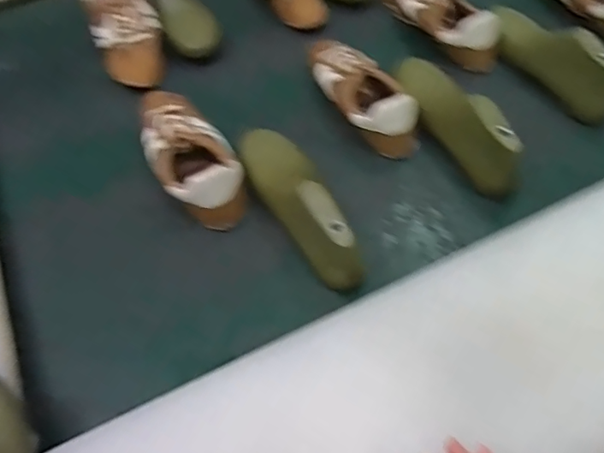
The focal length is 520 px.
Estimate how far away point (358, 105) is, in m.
0.704
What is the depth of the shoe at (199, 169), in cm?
70.3
